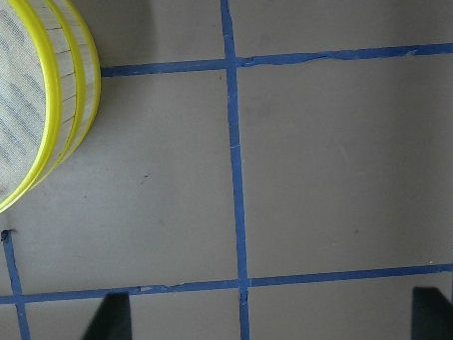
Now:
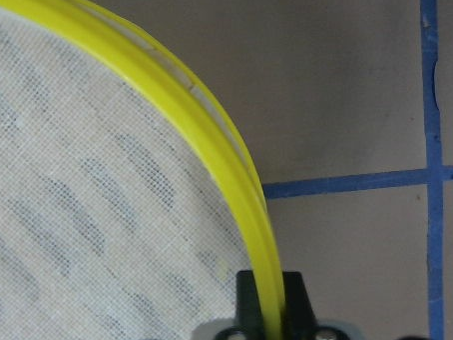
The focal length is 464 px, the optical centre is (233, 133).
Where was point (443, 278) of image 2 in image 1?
[239, 132]
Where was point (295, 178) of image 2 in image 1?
[140, 62]
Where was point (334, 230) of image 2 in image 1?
[167, 97]
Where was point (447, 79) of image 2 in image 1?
[236, 0]
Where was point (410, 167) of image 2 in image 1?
[214, 57]
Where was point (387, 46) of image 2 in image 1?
out of view
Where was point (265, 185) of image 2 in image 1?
[121, 66]
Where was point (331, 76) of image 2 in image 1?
out of view
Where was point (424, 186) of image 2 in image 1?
[224, 70]
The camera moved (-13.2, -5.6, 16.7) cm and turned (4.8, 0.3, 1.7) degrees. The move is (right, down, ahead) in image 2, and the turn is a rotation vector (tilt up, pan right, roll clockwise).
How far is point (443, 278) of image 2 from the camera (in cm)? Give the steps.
Same point in image 1: (239, 132)
Lens distortion: small
Corrected for the turn = (239, 132) rotated by (-4.8, -0.3, -1.7) degrees = (237, 171)
Disparity in x = 237 - 443 = -206 px
Pixels from centre = 237 - 233 = 4 px
Depth = (focal length * move right - pixels from centre * move ahead) / disparity = (464 * (-13.2) - 4 * 16.7) / (-206) = (-6124.8 - 66.8) / (-206) = -6191.6 / (-206) = 30.1 cm
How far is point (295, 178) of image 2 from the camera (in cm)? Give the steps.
Same point in image 1: (140, 62)
Lens distortion: small
Corrected for the turn = (140, 62) rotated by (-4.8, -0.3, -1.7) degrees = (137, 104)
Disparity in x = 137 - 295 = -158 px
Pixels from centre = 137 - 233 = -96 px
Depth = (focal length * move right - pixels from centre * move ahead) / disparity = (464 * (-13.2) - (-96) * 16.7) / (-158) = (-6124.8 - (-1603.2)) / (-158) = -4521.6 / (-158) = 28.6 cm
